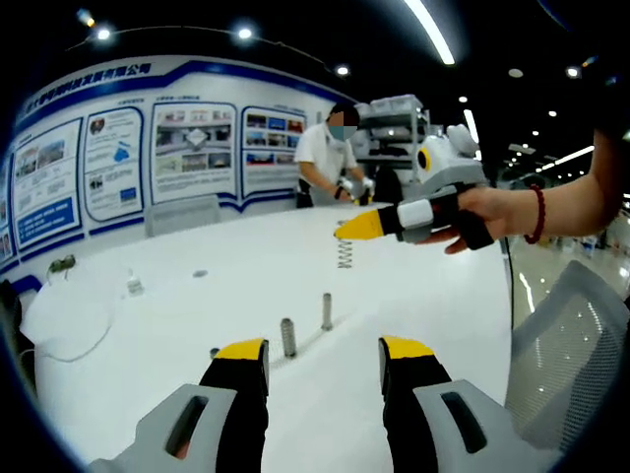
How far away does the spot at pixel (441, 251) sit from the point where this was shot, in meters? 0.59 meters
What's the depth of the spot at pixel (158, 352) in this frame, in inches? 8 inches
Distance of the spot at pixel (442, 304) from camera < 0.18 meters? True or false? false
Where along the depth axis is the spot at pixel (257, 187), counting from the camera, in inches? 92 inches
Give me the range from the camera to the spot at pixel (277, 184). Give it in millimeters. 2529 millimeters
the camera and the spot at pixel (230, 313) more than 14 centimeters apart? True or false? true
